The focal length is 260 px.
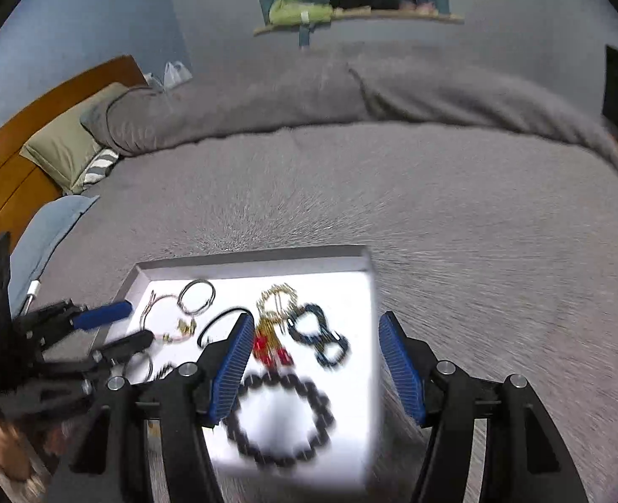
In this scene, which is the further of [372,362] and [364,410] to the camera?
[372,362]

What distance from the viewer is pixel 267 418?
16.6cm

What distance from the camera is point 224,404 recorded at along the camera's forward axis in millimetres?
71

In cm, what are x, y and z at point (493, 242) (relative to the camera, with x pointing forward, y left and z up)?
(22.7, -19.8, 1.0)

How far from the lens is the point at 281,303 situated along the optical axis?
23.8 centimetres

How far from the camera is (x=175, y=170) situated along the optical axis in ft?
1.778

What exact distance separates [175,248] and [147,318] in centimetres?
11.3

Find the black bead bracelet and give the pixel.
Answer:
(282, 421)

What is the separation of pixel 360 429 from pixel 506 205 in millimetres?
303

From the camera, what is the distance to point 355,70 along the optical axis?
47.8cm

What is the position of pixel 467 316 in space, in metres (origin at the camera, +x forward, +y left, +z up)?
(0.184, -0.134, -0.054)

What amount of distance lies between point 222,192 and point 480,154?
0.443 m

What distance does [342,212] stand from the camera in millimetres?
310

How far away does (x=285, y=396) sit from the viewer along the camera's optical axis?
176 millimetres

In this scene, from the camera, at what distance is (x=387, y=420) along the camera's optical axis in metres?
0.148

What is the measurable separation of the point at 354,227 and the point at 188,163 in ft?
1.524

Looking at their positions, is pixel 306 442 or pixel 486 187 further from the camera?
pixel 486 187

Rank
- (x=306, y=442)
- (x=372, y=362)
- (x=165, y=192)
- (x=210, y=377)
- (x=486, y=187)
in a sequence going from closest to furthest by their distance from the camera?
(x=210, y=377)
(x=306, y=442)
(x=372, y=362)
(x=486, y=187)
(x=165, y=192)
